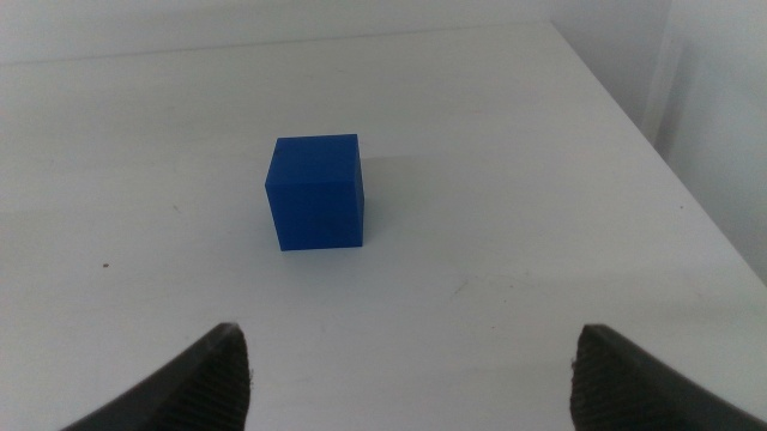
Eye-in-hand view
How far left/right must the TCP travel to sit in line with the blue cube at (x=315, y=195)? Left 4.4 centimeters
How far ahead of your fingertips is the blue cube at (x=315, y=195), counting only the way the gripper faces? 19.0 centimeters
